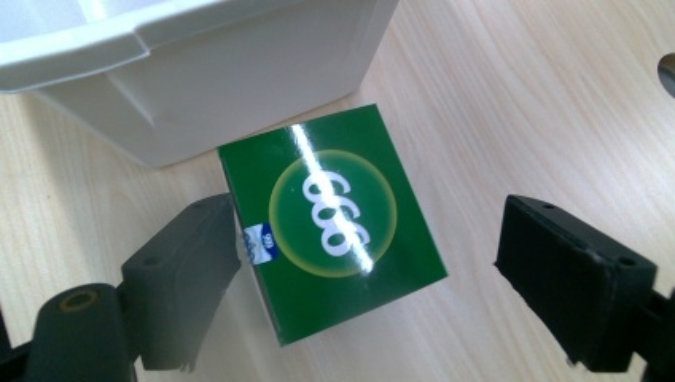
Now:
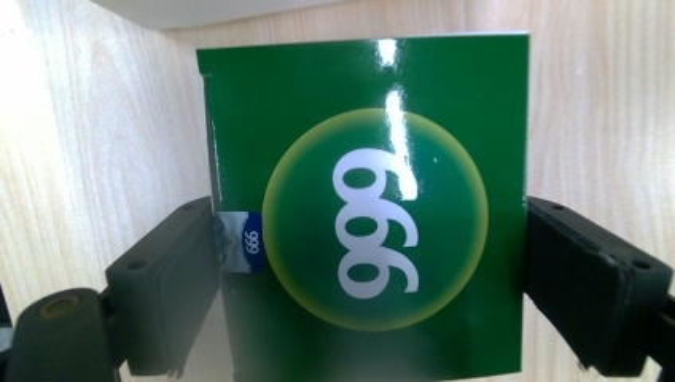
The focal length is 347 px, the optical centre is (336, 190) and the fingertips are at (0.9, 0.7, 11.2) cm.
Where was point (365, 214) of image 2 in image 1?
[327, 206]
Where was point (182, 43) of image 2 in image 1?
[176, 173]
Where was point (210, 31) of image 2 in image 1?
[196, 159]
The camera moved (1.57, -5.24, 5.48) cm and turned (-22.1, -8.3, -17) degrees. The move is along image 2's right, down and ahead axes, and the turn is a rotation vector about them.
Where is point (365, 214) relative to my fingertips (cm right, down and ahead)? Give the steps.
Same point in image 1: (327, 206)
Lens distortion: small
Corrected for the turn = (327, 206) rotated by (22.1, 8.3, 17) degrees = (395, 73)
Parallax in y = 73 - 214 = -141 px
Pixels from centre = 73 - 190 = -117 px
Depth = (focal length × move down - pixels from centre × move ahead) / parallax = (347 × (-5.24) - (-117) × 5.48) / (-141) = (-1818.28 - (-641.16)) / (-141) = -1177.12 / (-141) = 8.3 cm
Right of the camera = (x - centre x) × depth / focal length = (365 - 336) × 8.3 / 347 = 0.7 cm
Down from the camera = (y - centre y) × depth / focal length = (214 - 190) × 8.3 / 347 = 0.6 cm
Offset = (right, down, depth) - fingertips = (0.7, 0.6, 8.3) - (0.9, 0.7, 11.2) = (-0.2, -0.1, -2.9) cm
Would the fingertips close on that exact spot? maybe
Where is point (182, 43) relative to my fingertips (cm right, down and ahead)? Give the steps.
Same point in image 1: (176, 173)
Lens distortion: small
Corrected for the turn = (176, 173) rotated by (22.1, 8.3, 17) degrees = (251, -8)
Parallax in x = 251 - 182 = 69 px
Pixels from centre = 251 - 336 = -85 px
Depth = (focal length × move right - pixels from centre × move ahead) / parallax = (347 × 1.57 - (-85) × 5.48) / 69 = (544.79 - (-465.8)) / 69 = 1010.59 / 69 = 14.6 cm
Right of the camera = (x - centre x) × depth / focal length = (182 - 336) × 14.6 / 347 = -6.5 cm
Down from the camera = (y - centre y) × depth / focal length = (43 - 190) × 14.6 / 347 = -6.2 cm
Offset = (right, down, depth) - fingertips = (-6.5, -6.2, 14.6) - (0.9, 0.7, 11.2) = (-7.4, -6.9, 3.4) cm
Would the fingertips close on that exact spot? no
